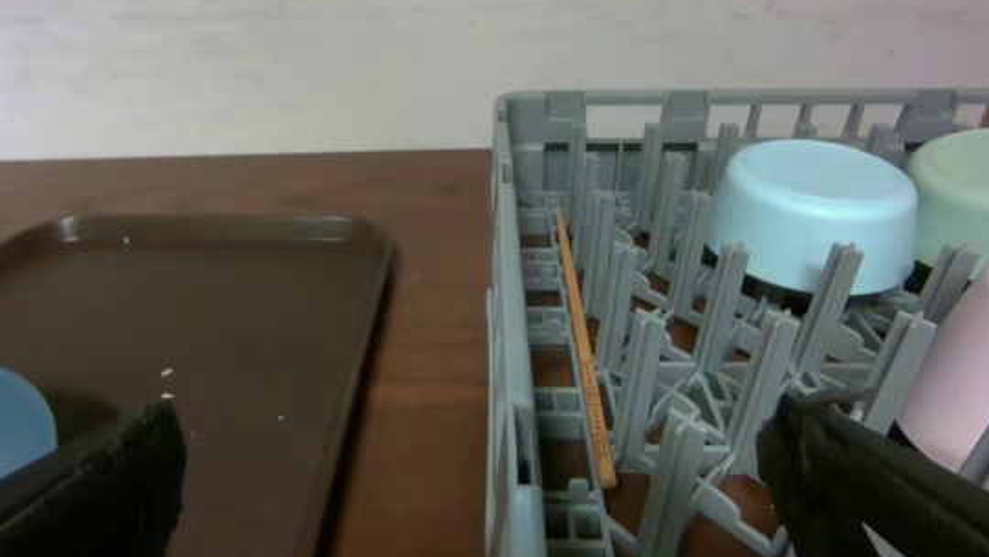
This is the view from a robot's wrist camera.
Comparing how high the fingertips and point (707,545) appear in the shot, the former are higher.
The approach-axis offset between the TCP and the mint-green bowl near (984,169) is 24.8cm.
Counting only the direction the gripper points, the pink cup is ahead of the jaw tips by 11.5cm.
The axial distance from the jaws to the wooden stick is 13.5cm.
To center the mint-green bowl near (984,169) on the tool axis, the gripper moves 29.3cm right and 3.6cm down.
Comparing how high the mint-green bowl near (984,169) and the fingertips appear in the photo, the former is higher.
